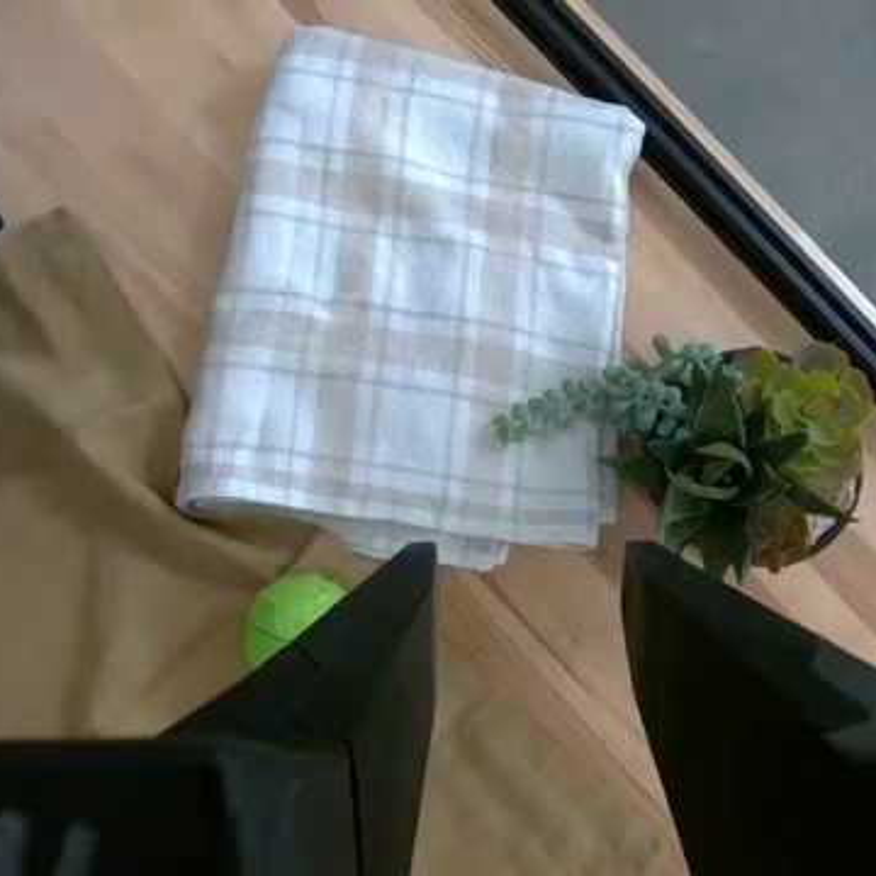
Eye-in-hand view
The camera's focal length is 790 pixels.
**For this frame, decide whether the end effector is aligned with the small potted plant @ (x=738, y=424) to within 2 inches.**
no

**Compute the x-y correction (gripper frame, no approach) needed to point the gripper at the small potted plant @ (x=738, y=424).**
You'd move 10.6 centimeters right and 5.7 centimeters down.

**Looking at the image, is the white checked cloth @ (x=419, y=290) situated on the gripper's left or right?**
Confirmed: left.

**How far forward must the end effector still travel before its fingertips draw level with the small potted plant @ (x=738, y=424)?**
That'd be 21.9 centimeters.

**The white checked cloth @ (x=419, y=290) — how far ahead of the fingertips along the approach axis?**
Roughly 29.4 centimeters.

